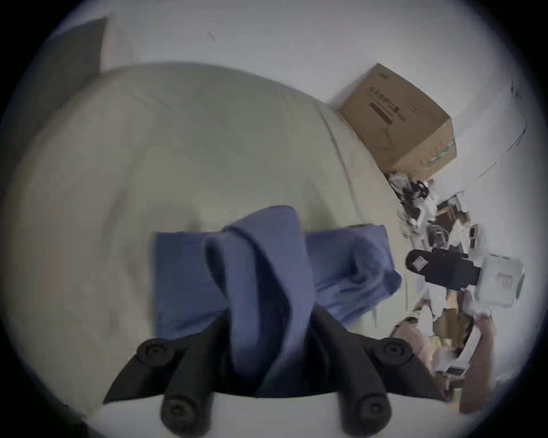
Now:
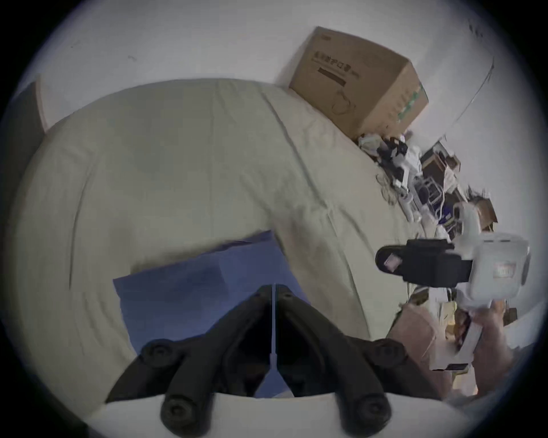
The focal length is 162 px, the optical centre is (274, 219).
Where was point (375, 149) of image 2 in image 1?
[401, 188]
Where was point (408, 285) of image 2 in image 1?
[407, 306]
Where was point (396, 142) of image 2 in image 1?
[421, 185]
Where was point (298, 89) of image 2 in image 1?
[347, 116]
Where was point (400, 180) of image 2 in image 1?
[415, 219]
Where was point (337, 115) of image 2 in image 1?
[376, 149]
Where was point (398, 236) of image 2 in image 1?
hidden
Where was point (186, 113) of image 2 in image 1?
[260, 105]
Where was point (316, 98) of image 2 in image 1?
[362, 128]
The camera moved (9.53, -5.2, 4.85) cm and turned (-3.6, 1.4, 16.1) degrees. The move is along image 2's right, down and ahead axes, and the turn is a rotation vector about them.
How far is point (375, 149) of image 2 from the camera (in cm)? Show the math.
Match in image 1: (401, 188)
Lens distortion: too large to triangulate
Depth: about 60.1 cm
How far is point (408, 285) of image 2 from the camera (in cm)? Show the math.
Match in image 1: (407, 306)
Lens distortion: too large to triangulate
Depth: about 30.9 cm
